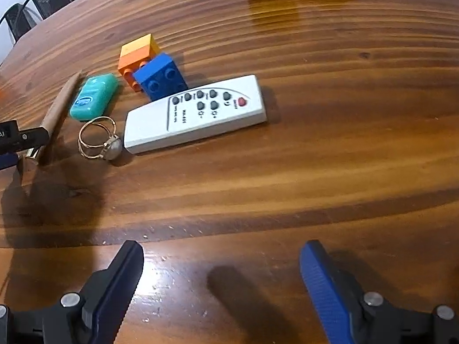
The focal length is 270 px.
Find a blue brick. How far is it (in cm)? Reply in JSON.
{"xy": [161, 80], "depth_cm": 19.6}
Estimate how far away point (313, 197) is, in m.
0.148
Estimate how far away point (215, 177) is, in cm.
17.2
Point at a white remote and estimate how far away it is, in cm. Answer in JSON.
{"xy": [203, 111], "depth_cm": 18.0}
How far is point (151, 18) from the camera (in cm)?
30.4
